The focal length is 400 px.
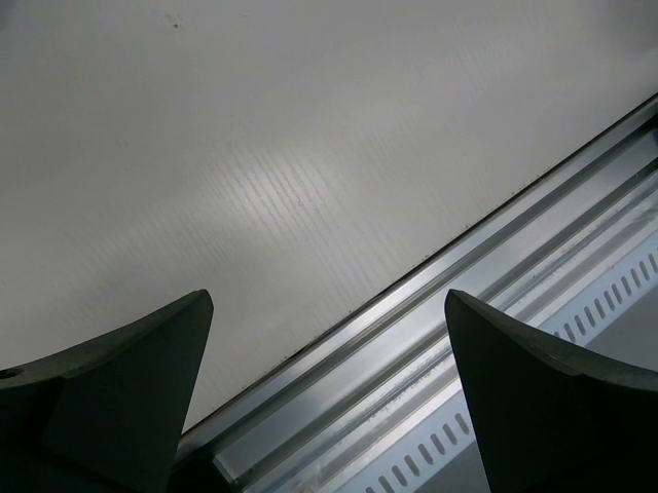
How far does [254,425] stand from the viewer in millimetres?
247

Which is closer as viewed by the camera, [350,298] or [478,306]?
[478,306]

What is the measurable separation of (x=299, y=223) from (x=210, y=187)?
2.25 inches

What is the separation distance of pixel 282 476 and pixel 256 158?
0.649 ft

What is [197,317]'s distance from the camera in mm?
137

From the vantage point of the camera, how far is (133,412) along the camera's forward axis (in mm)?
93

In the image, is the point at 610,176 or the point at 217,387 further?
the point at 610,176

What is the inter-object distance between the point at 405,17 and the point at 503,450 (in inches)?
10.30

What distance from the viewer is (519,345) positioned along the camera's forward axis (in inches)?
3.62

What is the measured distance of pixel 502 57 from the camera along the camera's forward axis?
0.283m

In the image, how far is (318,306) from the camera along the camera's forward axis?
0.841 ft

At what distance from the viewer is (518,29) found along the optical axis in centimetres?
28.6

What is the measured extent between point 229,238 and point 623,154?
307mm

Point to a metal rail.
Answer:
(494, 298)

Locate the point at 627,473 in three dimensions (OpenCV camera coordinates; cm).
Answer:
(4.6, 3.4, 6.2)

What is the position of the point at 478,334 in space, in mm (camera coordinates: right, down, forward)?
(43, 24, 117)

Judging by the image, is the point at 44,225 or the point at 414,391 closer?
the point at 44,225

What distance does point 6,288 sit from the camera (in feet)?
0.698
